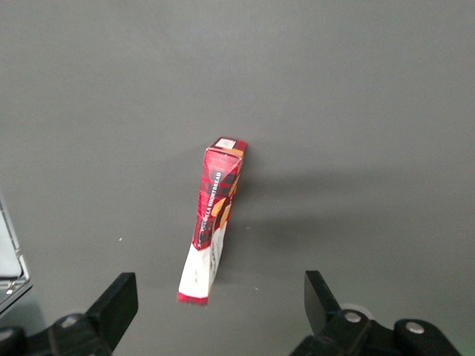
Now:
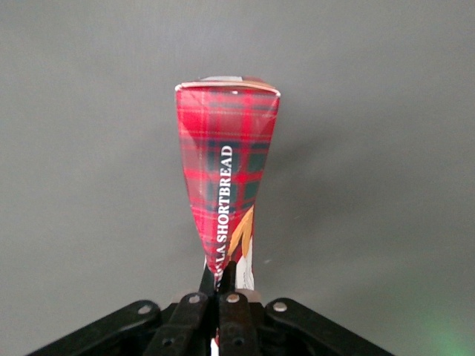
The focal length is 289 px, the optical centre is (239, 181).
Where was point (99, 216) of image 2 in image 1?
[140, 162]
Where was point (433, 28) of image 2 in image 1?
[390, 103]
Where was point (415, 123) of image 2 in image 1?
[367, 159]
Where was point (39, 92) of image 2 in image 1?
[132, 69]
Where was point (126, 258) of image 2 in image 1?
[148, 198]
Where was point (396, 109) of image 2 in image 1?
[358, 146]
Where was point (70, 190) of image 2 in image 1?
[127, 139]
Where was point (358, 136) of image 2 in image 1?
[329, 157]
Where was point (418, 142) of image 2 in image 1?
[367, 172]
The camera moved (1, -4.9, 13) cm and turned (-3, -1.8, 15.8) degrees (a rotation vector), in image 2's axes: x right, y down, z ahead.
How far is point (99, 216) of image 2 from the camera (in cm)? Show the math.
In image 1: (140, 162)
Lens distortion: small
With the camera's turn undone = (140, 162) rotated by (3, 1.8, -15.8) degrees = (146, 173)
Parallax in x = 146 - 99 = 47 px
Pixels from centre = 146 - 239 = -93 px
Depth = (focal length · move right - pixels from centre · move ahead) / parallax = (289 · 1 - (-93) · 13) / 47 = (289 - (-1209)) / 47 = 1498 / 47 = 31.9 cm
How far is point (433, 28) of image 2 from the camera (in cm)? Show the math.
In image 1: (390, 103)
Lens distortion: small
With the camera's turn undone = (390, 103) rotated by (3, 1.8, -15.8) degrees = (375, 44)
Parallax in x = 375 - 433 = -58 px
Pixels from centre = 375 - 239 = 136 px
Depth = (focal length · move right - pixels from centre · move ahead) / parallax = (289 · 1 - 136 · 13) / (-58) = (289 - 1768) / (-58) = -1479 / (-58) = 25.5 cm
